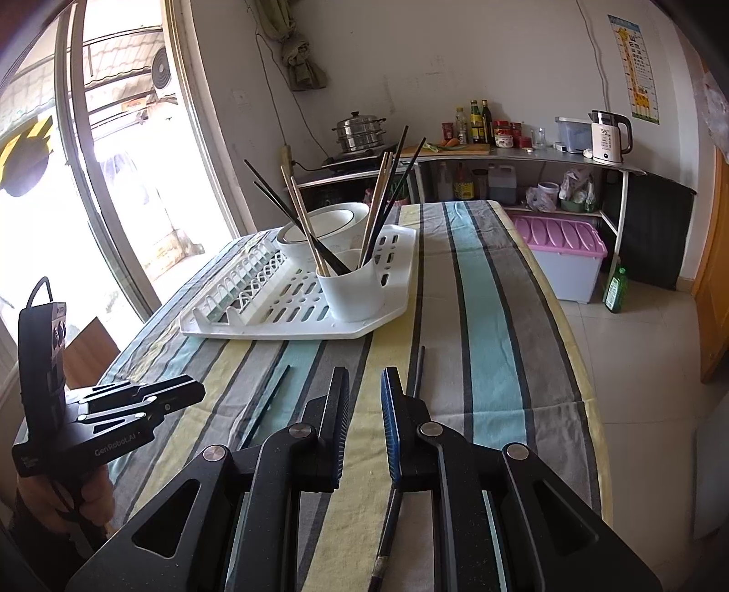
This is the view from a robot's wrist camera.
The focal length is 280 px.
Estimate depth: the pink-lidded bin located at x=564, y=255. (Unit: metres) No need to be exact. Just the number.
1.00
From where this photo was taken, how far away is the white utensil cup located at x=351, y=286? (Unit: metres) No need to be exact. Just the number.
0.29
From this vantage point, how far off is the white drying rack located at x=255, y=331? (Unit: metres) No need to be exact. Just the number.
0.35
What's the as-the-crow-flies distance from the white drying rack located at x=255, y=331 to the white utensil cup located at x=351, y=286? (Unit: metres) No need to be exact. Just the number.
0.15
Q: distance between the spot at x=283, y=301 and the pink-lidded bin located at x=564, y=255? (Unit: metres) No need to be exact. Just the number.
1.21
